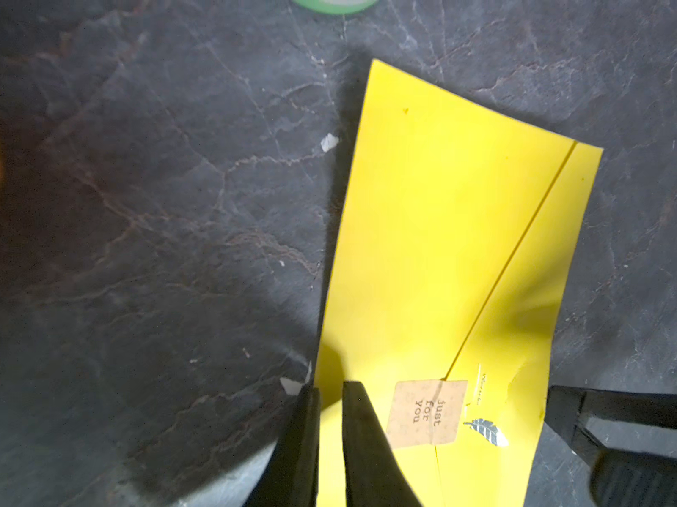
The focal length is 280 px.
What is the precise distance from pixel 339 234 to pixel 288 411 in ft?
0.185

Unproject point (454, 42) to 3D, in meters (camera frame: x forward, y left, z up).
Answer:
(0.102, -0.042, 0.072)

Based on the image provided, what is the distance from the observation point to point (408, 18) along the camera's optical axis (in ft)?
0.307

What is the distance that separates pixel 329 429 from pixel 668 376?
25.0 centimetres

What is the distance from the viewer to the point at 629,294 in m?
0.170

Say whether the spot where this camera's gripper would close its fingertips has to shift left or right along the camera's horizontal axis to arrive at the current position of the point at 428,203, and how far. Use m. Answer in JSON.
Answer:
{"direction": "right", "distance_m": 0.035}

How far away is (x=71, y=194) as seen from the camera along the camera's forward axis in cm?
6.5

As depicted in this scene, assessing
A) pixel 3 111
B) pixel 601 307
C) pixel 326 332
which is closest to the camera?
pixel 3 111

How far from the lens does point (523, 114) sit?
0.119 meters

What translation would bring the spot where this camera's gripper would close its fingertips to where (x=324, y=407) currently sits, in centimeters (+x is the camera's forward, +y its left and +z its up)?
(0.1, 0.3, -0.2)

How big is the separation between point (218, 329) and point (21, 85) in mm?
69

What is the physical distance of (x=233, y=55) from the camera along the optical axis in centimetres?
7.5

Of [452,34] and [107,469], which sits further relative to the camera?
[452,34]

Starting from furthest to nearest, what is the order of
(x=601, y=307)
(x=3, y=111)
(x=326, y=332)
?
1. (x=601, y=307)
2. (x=326, y=332)
3. (x=3, y=111)

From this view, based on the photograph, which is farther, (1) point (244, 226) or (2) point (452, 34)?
(2) point (452, 34)

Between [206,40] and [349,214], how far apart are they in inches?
2.33

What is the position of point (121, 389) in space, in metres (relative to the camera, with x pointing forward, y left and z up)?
(0.074, 0.057, -0.033)

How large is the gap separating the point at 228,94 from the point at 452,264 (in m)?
0.094

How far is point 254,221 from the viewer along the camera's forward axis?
82 millimetres

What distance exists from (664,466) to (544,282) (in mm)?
71

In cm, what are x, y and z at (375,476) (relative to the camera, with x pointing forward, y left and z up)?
(6.1, -0.8, -4.3)

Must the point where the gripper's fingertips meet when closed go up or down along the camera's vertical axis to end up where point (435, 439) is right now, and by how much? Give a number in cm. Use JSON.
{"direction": "down", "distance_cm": 2.4}

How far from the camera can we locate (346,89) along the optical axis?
8.8cm

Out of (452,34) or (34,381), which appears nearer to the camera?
(34,381)

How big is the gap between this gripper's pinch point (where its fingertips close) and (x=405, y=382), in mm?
30

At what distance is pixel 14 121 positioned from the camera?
5.9 centimetres

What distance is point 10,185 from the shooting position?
60mm
